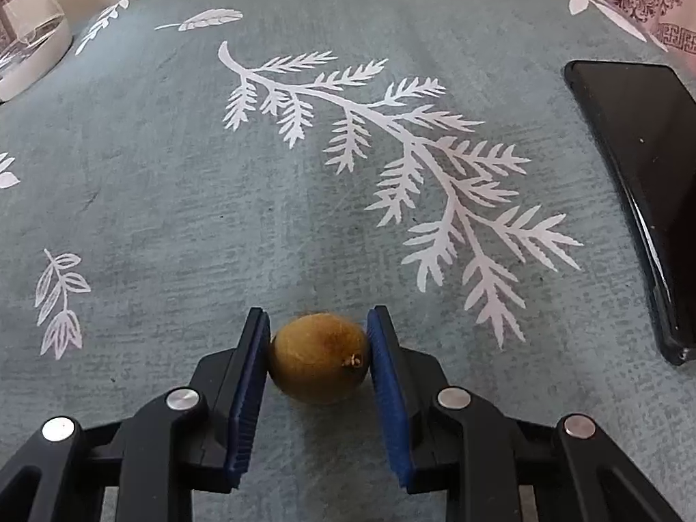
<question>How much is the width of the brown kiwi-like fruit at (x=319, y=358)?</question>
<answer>0.026 m</answer>
